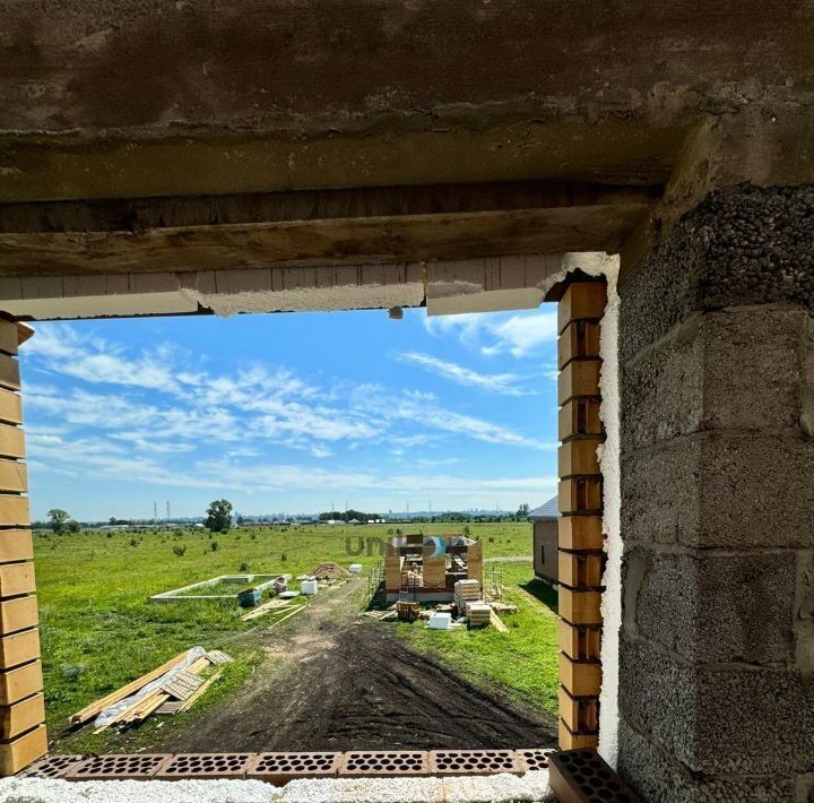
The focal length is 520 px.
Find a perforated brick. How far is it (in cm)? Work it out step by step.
Pixel: (118, 767)
Opposite edges: (65, 774), (170, 757)
Apparent size = sqrt((170 - 65)^2 + (774 - 757)^2) = 106 px
True size: about 27.9 cm
Distance = focal length * true size / apparent size = 520 * 27.9 / 106 = 136.9 cm
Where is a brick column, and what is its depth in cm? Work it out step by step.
Pixel: (581, 512)
Opposite edges: (578, 747), (581, 282)
Apparent size = sqrt((581 - 578)^2 + (747 - 282)^2) = 465 px
True size: about 119.3 cm
Distance = focal length * true size / apparent size = 520 * 119.3 / 465 = 133.4 cm
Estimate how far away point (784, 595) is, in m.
0.88
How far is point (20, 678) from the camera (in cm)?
137.8
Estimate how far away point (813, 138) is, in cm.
88.2
